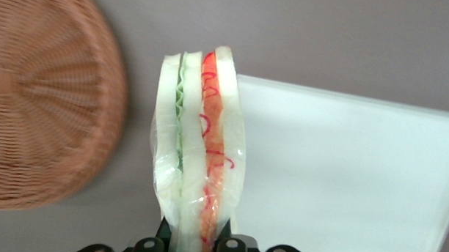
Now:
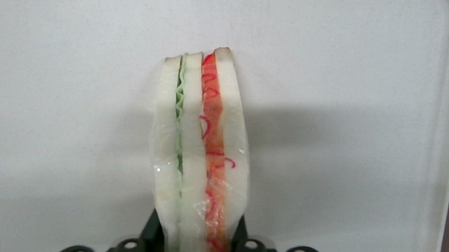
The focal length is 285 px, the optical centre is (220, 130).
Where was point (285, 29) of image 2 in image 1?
[385, 127]
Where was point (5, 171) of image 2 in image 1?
hidden
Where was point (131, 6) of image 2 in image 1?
[314, 102]
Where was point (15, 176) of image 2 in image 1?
hidden
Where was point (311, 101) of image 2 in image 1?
[387, 164]
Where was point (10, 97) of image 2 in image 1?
hidden
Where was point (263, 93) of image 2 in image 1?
[365, 155]
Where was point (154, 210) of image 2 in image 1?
on the gripper
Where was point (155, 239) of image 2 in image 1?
on the gripper
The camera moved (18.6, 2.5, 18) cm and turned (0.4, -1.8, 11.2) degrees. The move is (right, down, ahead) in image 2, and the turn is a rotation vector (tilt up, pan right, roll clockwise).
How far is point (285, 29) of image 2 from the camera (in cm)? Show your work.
In image 1: (385, 127)
Lens distortion: small
Without the rotation = (385, 127) rotated by (-0.4, 1.8, -11.2) degrees = (393, 95)
Parallax in x = 393 - 285 = 108 px
Pixels from centre = 393 - 220 = 173 px
Depth = (focal length * move right - pixels from centre * move ahead) / parallax = (285 * 18.6 - 173 * 18) / 108 = (5301 - 3114) / 108 = 2187 / 108 = 20.2 cm
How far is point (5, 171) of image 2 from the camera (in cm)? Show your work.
In image 1: hidden, so can't triangulate
Depth ≈ 21.0 cm
